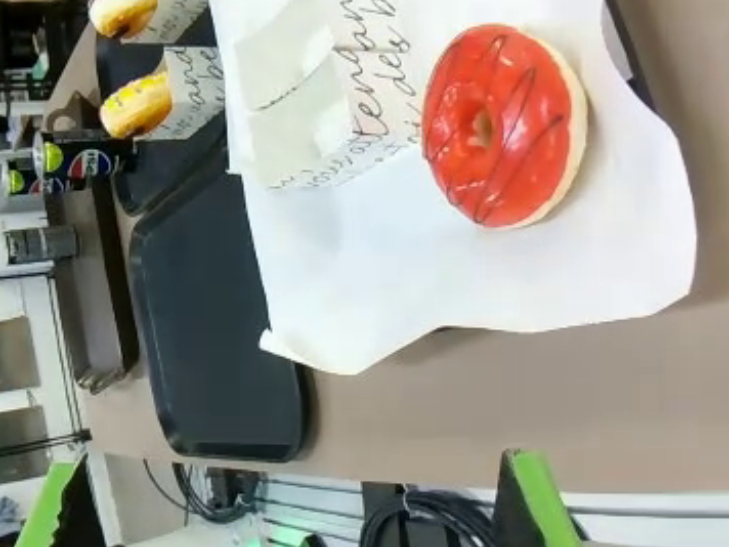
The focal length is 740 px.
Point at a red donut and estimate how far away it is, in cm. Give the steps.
Location: (502, 123)
Edge pixels: (504, 25), (504, 228)
Apparent size = 228 − 25 = 203 px
Physical size ≈ 9.3 cm
Distance from the camera = focal length × physical size ÷ apparent size = 740 × 9.3 ÷ 203 = 33.9 cm
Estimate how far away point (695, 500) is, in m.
0.41
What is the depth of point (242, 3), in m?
0.51
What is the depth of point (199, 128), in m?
0.68
